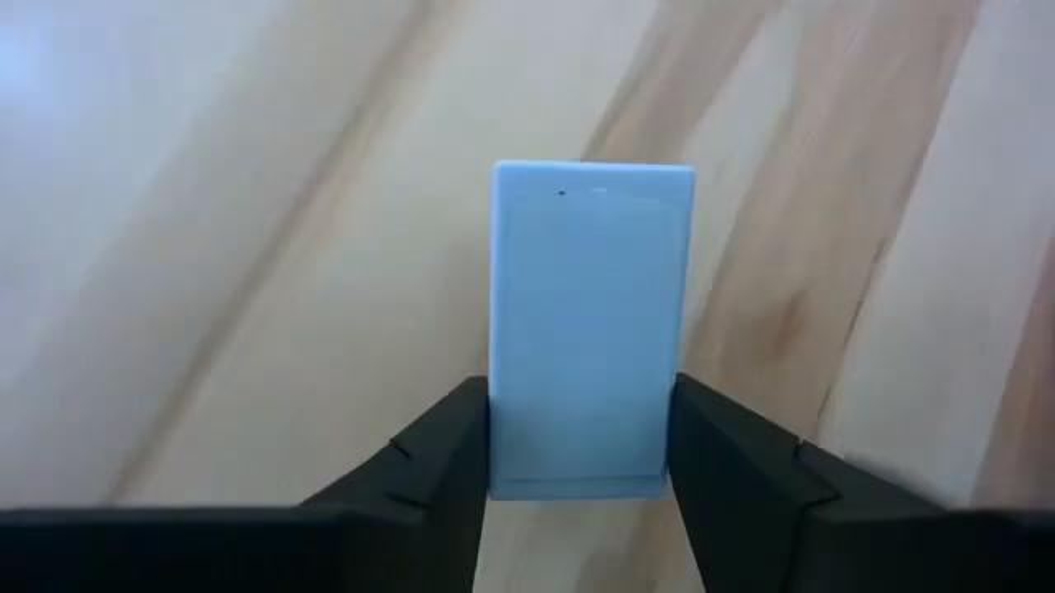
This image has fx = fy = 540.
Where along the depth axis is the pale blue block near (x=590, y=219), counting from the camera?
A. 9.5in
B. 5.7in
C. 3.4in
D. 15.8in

C.

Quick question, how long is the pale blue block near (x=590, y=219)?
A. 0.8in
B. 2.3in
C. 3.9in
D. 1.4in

B.

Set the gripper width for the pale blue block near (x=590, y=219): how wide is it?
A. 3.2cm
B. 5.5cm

A.

